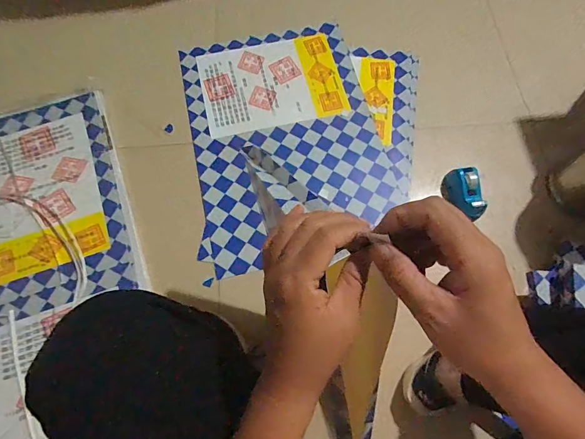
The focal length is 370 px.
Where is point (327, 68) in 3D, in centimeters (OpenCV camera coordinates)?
(9.5, -40.9, 99.4)

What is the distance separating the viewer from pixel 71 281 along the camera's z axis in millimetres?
765

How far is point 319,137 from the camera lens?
91.9cm

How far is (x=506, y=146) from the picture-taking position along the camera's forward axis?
0.893 metres

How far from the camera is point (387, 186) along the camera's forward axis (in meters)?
0.873

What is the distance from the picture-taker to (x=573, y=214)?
86.2 centimetres

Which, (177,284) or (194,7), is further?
(194,7)

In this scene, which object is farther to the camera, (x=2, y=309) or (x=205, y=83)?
(x=205, y=83)

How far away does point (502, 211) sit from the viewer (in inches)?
33.19

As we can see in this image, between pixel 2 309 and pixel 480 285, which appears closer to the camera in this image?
pixel 480 285

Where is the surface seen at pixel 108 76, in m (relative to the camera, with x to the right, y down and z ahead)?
(-0.493, -0.383, 0.982)

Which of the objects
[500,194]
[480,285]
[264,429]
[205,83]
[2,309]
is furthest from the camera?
[205,83]

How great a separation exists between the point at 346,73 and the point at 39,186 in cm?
80.6

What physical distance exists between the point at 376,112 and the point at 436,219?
0.774 meters

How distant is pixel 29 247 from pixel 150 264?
266mm

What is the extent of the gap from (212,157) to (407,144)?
1.586 feet

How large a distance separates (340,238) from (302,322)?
2.57 inches

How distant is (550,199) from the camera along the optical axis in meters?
0.888

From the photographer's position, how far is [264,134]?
36.15 inches

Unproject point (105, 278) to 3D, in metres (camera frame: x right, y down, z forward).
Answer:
(-0.392, 0.124, 0.768)

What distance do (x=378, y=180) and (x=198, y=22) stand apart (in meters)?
0.698

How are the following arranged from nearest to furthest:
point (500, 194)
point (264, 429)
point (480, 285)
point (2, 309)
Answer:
point (480, 285)
point (264, 429)
point (2, 309)
point (500, 194)

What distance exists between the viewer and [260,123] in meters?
0.928
